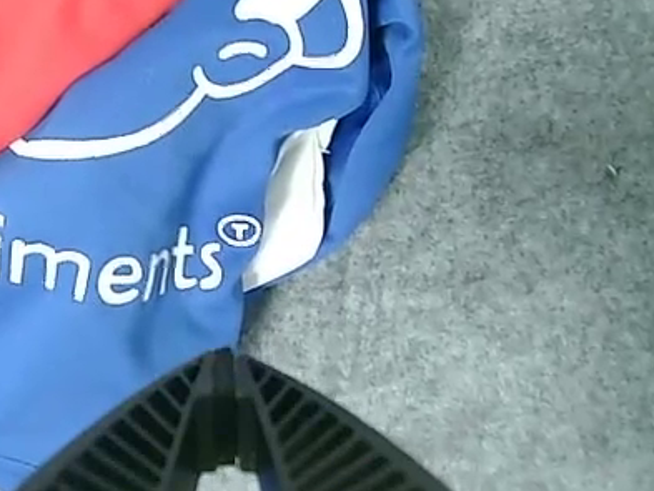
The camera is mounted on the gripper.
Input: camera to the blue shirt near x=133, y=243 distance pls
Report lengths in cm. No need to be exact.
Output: 19 cm
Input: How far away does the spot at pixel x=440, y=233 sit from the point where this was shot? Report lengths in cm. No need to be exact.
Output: 25 cm
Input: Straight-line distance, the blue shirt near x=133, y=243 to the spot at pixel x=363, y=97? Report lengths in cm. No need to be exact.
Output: 7 cm
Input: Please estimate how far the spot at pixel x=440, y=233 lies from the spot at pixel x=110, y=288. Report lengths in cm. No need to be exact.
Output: 11 cm
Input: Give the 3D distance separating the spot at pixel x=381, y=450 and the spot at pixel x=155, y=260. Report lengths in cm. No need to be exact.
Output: 11 cm
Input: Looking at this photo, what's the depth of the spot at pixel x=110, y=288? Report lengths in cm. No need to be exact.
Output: 19 cm
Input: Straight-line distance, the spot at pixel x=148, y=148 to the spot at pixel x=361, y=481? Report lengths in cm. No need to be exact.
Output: 12 cm
